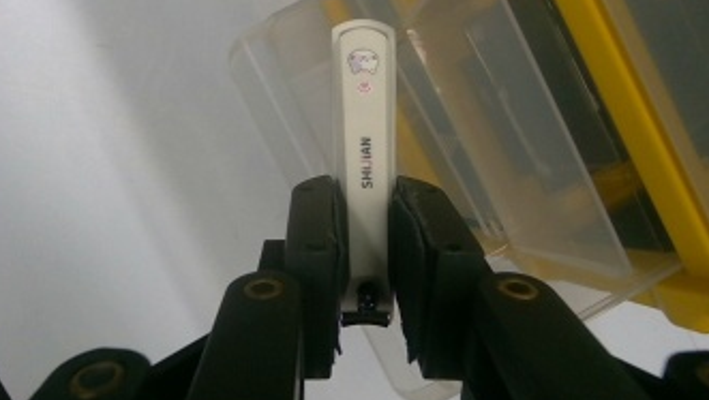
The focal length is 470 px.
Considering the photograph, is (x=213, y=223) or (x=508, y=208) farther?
(x=213, y=223)

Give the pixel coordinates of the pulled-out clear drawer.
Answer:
(519,193)

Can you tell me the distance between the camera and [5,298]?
0.29 meters

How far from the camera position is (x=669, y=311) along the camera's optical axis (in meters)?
0.14

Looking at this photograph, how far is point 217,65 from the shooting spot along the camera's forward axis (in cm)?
31.2

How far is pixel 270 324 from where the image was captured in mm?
64

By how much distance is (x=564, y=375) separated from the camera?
2.20 inches

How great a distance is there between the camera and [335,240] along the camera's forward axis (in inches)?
3.27

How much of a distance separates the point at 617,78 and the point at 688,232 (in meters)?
0.05

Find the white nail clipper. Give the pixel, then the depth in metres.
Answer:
(363, 152), 0.097 metres

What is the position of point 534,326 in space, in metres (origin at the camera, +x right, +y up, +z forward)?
(0.025, -0.017, 0.065)

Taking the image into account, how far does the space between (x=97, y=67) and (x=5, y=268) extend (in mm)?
146

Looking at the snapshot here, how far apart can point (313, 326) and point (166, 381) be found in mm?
25

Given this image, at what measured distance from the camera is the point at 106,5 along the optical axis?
299mm

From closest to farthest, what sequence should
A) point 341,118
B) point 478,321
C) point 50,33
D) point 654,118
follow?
1. point 478,321
2. point 341,118
3. point 654,118
4. point 50,33

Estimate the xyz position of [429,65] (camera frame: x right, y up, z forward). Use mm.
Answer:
(34, 62, 216)

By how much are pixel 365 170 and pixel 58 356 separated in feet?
0.99

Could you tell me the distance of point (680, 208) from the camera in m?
0.13
